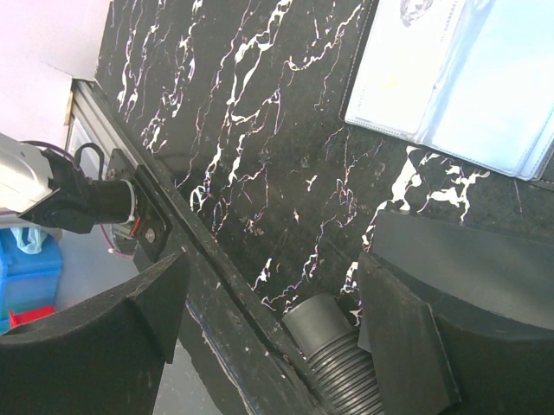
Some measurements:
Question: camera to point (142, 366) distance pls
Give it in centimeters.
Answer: I'd say 9.8 cm.

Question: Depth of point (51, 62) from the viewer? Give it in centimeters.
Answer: Roughly 65.6 cm.

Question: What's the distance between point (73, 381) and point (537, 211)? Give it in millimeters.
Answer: Around 233 mm.

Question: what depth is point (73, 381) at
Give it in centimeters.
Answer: Close to 6.5 cm.

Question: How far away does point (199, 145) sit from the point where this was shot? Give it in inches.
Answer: It's about 17.1 in away.

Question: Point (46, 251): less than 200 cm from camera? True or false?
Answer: True

